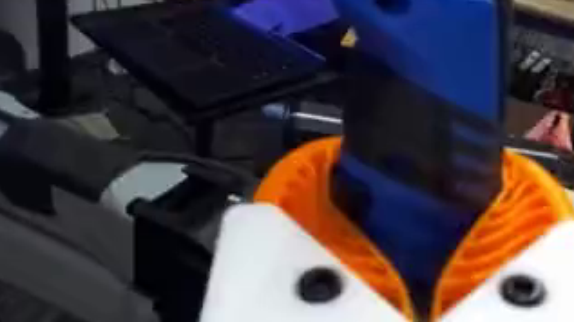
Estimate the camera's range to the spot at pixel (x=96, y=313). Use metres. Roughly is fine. 0.44 metres
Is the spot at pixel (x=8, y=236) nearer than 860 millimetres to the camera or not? Yes
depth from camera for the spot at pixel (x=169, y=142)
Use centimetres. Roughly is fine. 227 centimetres
